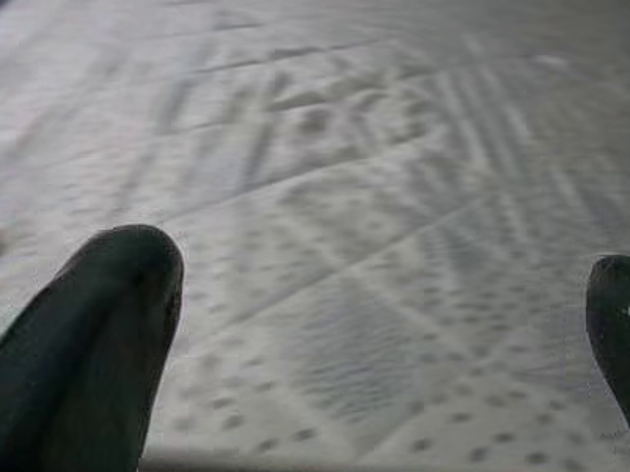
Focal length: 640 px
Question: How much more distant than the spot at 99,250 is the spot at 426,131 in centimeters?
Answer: 47.0 centimetres

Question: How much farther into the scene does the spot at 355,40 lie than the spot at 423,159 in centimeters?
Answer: 22.3 centimetres

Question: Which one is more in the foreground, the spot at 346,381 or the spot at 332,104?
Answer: the spot at 346,381

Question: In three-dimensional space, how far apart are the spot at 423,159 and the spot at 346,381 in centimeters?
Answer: 25.5 centimetres

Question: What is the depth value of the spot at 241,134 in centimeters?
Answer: 49.9 centimetres

